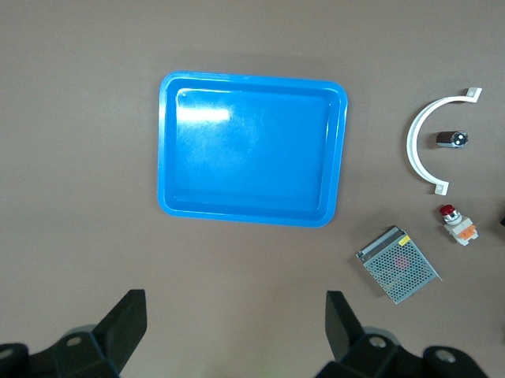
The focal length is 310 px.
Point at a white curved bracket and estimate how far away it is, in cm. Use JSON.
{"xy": [474, 92], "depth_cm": 53.0}
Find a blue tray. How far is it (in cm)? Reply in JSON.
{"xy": [249, 153], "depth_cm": 58.3}
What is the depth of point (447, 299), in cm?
62.3
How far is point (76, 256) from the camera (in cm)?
63.0
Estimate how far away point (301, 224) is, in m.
0.575
